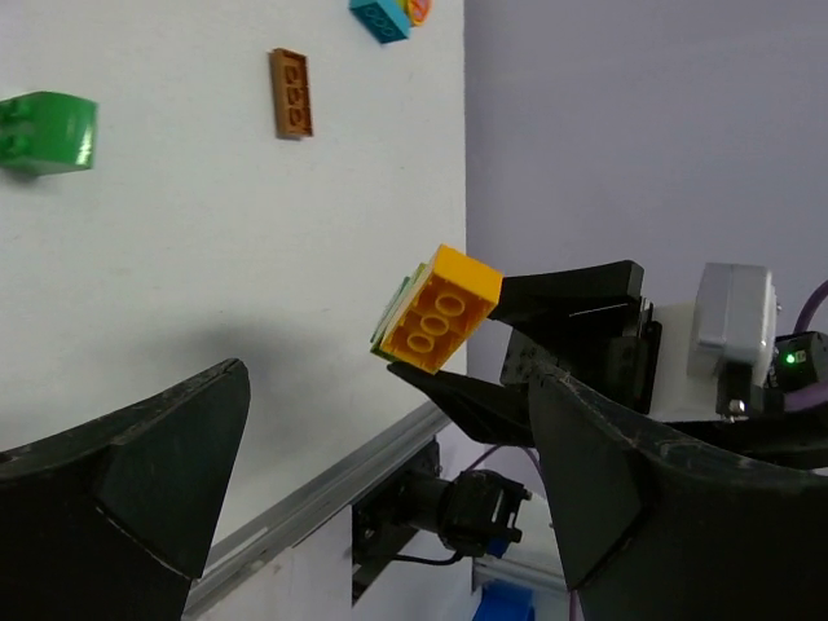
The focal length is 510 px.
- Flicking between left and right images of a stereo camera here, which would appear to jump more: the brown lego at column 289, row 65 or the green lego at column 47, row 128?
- the green lego
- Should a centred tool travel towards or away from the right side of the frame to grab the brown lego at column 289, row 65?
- away from
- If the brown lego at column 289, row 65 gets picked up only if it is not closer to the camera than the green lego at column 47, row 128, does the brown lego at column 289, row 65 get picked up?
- yes
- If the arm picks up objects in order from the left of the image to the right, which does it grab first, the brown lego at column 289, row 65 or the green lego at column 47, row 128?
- the green lego
